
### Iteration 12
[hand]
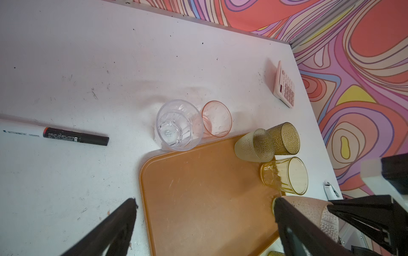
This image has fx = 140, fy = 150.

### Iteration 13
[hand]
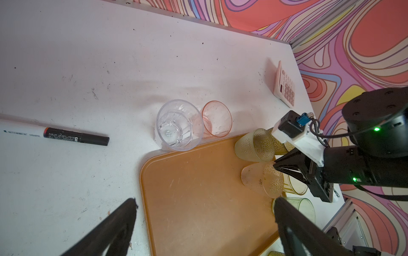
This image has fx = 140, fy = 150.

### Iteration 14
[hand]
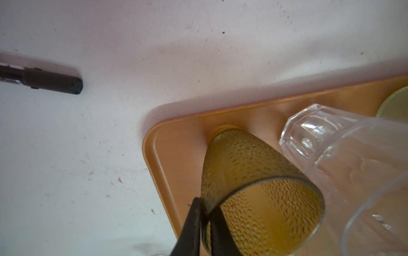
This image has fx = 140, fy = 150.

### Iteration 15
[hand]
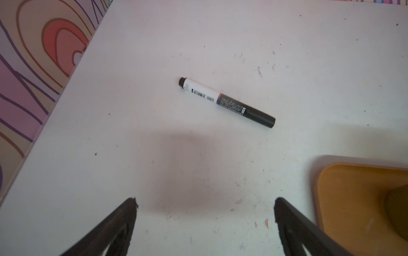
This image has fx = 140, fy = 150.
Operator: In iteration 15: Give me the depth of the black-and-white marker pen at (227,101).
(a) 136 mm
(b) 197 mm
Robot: b
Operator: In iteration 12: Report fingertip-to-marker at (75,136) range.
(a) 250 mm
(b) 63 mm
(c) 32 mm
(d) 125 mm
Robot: a
